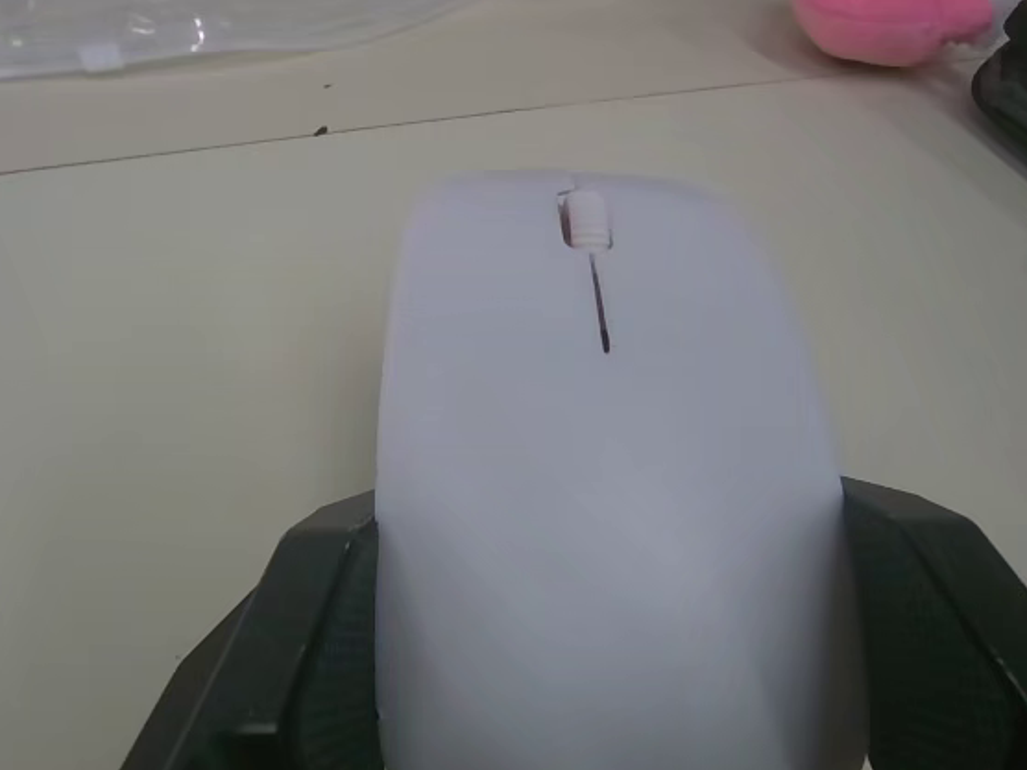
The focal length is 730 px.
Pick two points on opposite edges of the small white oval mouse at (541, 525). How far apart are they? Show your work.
True size ≈ 5.4 cm
Endpoints: (379, 525), (839, 525)
Size in the image = 839 − 379 = 460 px
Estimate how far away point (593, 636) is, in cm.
7.5
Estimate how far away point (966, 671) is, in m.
0.063
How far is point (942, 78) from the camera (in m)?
0.322
